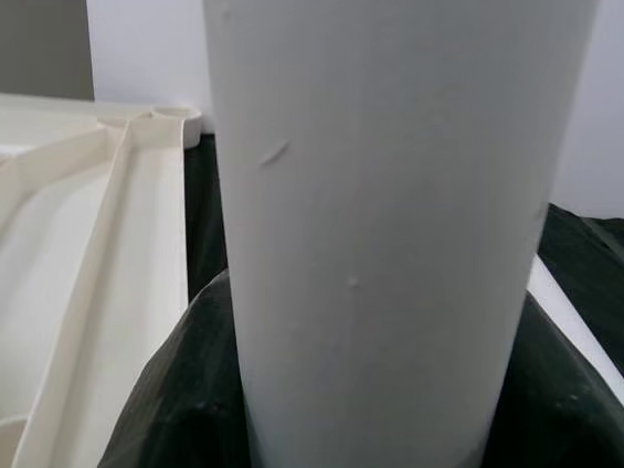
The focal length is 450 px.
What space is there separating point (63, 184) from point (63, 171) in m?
0.027

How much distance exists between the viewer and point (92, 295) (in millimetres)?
270

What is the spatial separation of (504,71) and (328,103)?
0.020m

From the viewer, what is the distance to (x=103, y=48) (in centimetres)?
51.6

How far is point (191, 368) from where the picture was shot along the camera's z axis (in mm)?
59

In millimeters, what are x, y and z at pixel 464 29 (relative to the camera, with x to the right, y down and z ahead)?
(16, -22, 47)

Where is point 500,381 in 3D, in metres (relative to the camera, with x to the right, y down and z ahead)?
(0.025, 0.020, 0.060)

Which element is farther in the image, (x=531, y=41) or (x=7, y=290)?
(x=7, y=290)

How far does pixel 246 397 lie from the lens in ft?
0.198

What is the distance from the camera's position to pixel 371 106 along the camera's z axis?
0.049m

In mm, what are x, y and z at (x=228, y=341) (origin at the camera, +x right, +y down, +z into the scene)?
(-12, 15, 63)

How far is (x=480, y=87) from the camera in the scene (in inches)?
1.96

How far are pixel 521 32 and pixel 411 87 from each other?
1.4 cm

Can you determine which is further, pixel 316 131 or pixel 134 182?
pixel 134 182

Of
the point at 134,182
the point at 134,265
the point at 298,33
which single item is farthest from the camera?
the point at 134,182

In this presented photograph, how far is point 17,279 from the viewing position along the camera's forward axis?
0.282 m

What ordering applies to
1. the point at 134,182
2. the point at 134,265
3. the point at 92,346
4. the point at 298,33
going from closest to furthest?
the point at 298,33 → the point at 92,346 → the point at 134,265 → the point at 134,182

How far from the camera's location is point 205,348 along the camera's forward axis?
62 mm

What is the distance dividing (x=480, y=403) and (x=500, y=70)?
41mm

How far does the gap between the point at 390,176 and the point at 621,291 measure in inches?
21.24

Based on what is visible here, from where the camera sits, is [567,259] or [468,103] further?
[567,259]

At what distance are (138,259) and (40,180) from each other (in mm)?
153

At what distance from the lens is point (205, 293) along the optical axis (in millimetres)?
71
